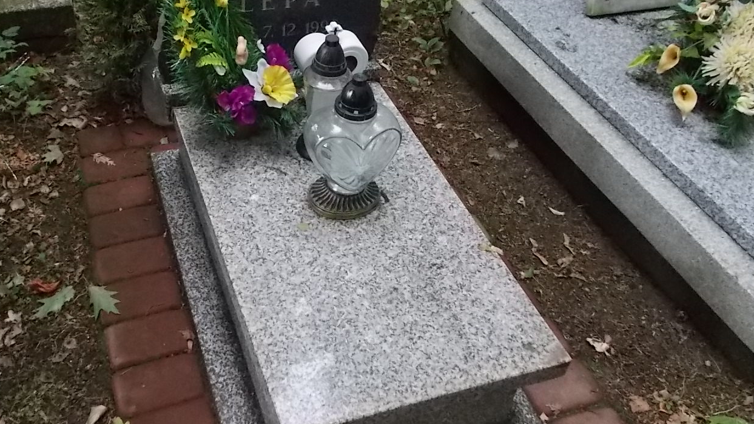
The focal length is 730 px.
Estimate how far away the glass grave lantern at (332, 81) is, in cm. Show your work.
Endpoints: (336, 24), (305, 160)
Actual size ≈ 33.7 cm
Apparent size = √((336 − 305)² + (160 − 24)²) = 139 px
Distance = focal length × actual size ÷ apparent size = 730 × 33.7 ÷ 139 = 177.0 cm
